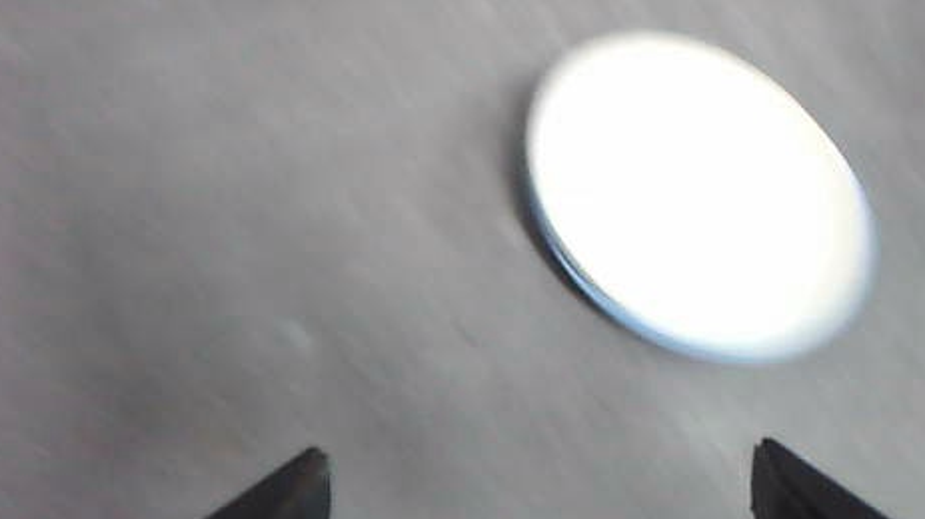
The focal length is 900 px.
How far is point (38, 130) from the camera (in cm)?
46.0
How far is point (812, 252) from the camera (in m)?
0.530
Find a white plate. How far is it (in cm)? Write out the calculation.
Location: (700, 206)
Opposite edges: (557, 63), (830, 336)
Apparent size = √((830 - 557)² + (336 - 63)²) = 386 px
True size ≈ 22.3 cm
Depth = focal length × true size / apparent size = 900 × 22.3 / 386 = 52.0 cm
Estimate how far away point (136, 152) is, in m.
0.466
